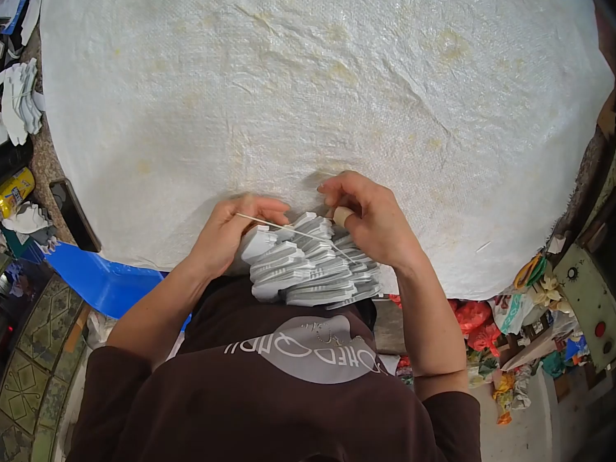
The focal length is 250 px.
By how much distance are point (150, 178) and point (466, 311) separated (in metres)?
1.328

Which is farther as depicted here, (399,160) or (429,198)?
(429,198)

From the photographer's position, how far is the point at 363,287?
0.273m

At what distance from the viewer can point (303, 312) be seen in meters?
0.281

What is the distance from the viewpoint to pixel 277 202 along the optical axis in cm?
28.2

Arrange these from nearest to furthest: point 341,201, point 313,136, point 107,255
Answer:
1. point 313,136
2. point 341,201
3. point 107,255

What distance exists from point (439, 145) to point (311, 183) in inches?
6.52

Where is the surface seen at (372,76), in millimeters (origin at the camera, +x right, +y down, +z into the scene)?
(70, -157, 218)

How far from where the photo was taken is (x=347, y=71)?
0.216m

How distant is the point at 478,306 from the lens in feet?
3.292

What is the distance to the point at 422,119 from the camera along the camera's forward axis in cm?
24.5

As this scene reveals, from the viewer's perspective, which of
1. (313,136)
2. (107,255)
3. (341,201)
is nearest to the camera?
(313,136)

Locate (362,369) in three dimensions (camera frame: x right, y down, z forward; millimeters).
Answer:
(48, 116, 186)

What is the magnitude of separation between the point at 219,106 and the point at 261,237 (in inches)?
5.89

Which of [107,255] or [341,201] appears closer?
[341,201]

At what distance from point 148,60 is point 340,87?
21.6cm

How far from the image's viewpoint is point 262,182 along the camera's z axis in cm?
29.8

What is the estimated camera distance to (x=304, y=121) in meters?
0.251

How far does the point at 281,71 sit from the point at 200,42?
0.306ft

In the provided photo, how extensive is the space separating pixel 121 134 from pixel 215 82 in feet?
0.491

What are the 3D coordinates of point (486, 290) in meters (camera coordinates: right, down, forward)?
(0.397, 0.130, 0.443)

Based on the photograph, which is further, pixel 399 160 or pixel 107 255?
pixel 107 255

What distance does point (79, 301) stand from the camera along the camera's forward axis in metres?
1.684
